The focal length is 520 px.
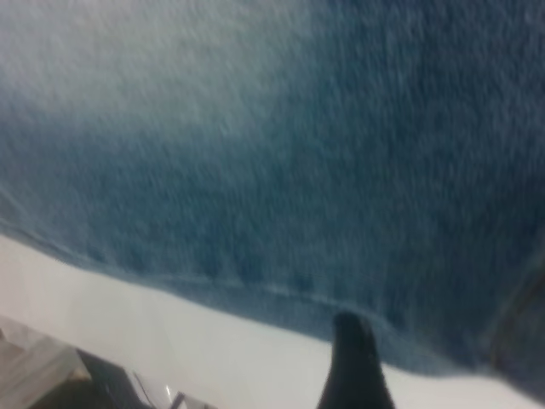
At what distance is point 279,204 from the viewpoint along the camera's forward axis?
0.443ft

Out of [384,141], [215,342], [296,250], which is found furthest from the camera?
[215,342]

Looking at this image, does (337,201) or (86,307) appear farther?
(86,307)

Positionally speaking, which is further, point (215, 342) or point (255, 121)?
point (215, 342)

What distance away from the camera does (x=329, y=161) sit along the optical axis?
0.12 metres

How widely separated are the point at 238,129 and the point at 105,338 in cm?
15.3

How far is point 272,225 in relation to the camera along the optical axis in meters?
0.14

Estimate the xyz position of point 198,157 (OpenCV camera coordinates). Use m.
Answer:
(-0.019, -0.014, 0.142)

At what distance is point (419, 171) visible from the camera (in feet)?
0.36

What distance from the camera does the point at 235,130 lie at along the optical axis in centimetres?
13.0

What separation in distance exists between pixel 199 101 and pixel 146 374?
0.15 metres

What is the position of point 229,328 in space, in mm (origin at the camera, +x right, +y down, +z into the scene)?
(-13, 42, 181)

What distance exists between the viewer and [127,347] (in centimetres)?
23.3

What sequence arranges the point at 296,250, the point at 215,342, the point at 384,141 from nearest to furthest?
the point at 384,141 → the point at 296,250 → the point at 215,342

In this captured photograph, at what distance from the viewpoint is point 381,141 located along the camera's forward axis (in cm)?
11.1

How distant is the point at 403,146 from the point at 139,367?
6.93 inches

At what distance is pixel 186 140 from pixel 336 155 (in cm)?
4.4

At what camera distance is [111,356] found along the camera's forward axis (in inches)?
9.71

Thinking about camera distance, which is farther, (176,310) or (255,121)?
(176,310)

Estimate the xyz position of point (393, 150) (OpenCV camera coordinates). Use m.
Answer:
(0.027, -0.013, 0.110)

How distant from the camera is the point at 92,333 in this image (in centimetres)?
24.6

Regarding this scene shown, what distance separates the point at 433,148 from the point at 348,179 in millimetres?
21

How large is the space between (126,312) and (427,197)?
0.15 m
